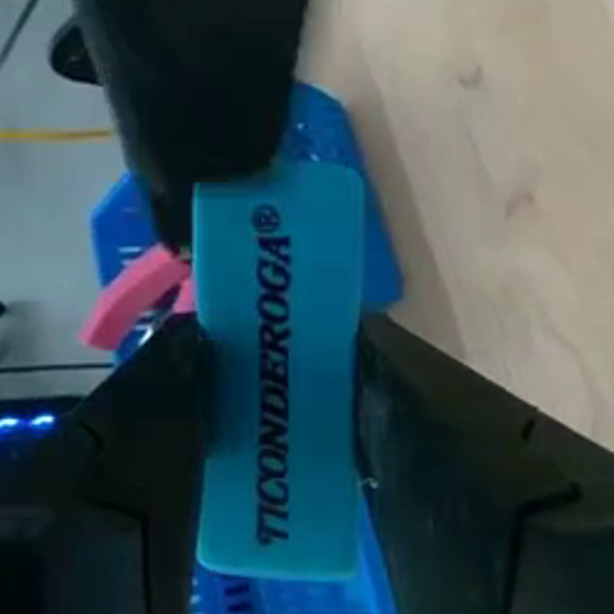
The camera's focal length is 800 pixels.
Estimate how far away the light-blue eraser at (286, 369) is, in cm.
9.7
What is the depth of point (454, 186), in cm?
28.7
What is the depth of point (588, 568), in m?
0.050
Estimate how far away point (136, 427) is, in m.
0.073
